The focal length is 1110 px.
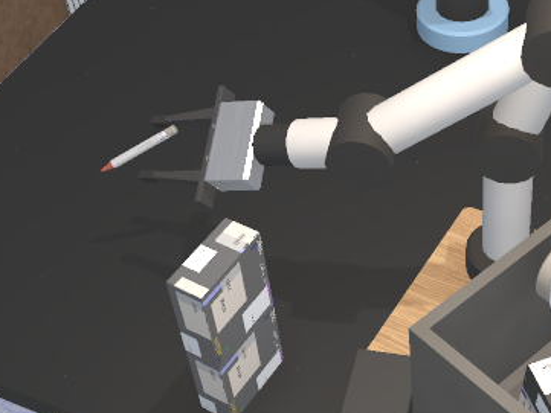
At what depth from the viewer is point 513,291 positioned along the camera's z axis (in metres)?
0.966

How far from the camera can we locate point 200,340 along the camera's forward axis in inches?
38.76

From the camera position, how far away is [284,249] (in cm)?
121.2

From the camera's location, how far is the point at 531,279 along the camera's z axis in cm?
97.7

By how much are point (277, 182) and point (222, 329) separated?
0.339 metres

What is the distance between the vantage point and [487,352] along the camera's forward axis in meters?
0.997

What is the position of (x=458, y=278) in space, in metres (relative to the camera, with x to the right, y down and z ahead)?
(0.192, 0.075, 1.151)

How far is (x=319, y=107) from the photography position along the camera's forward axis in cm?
137.0

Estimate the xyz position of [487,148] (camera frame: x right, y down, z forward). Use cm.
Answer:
(19.2, -5.3, 99.2)

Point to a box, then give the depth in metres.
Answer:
(226, 319), 0.980 metres

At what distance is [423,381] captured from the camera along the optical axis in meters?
0.935

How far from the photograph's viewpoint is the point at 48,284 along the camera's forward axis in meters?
1.218
